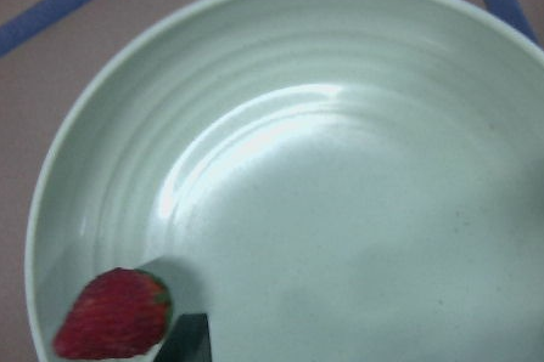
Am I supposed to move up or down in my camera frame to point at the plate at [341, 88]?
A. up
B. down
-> A. up
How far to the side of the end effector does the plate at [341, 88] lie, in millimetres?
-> 12 mm left
